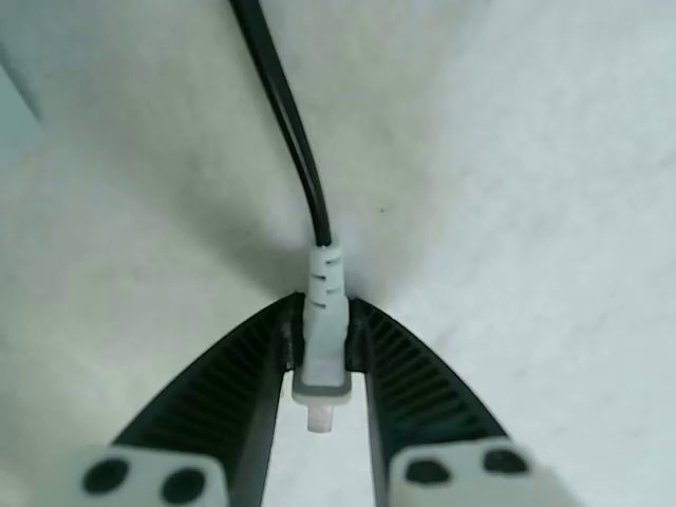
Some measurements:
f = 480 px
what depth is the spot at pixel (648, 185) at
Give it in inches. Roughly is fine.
4 in
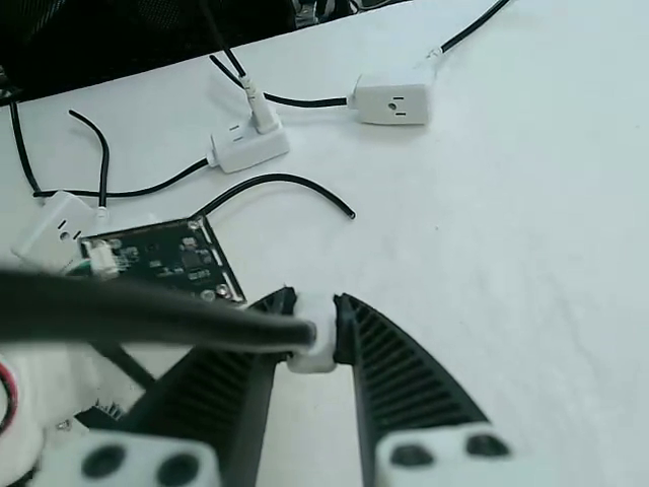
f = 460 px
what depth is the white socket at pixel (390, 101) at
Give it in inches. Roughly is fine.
11 in
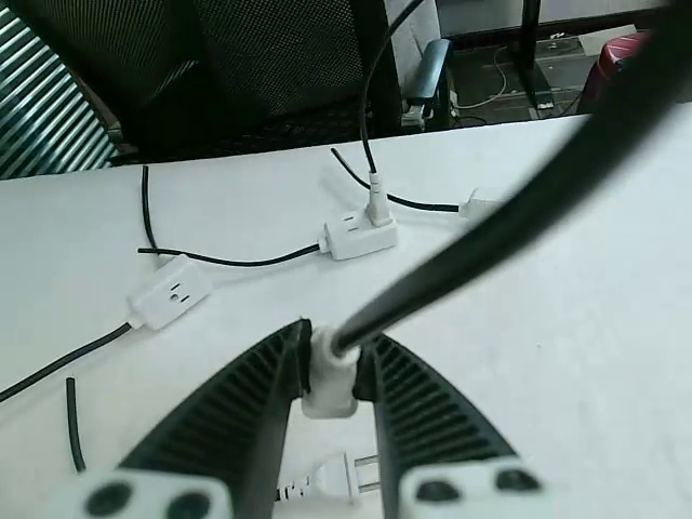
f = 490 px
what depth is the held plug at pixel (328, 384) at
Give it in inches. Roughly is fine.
5 in
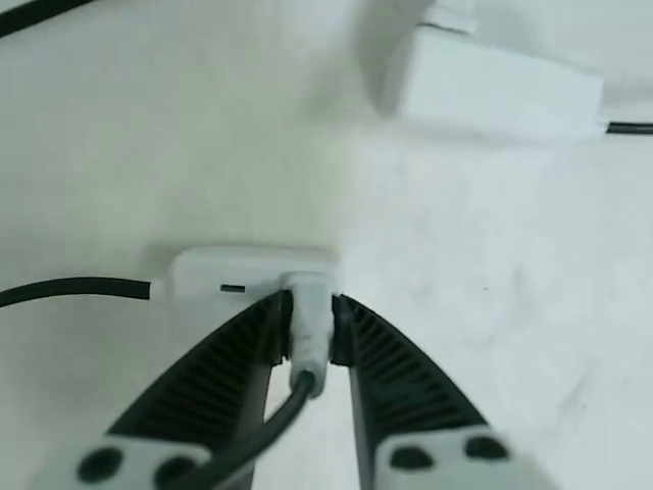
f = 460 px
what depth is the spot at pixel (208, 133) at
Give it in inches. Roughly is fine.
5 in
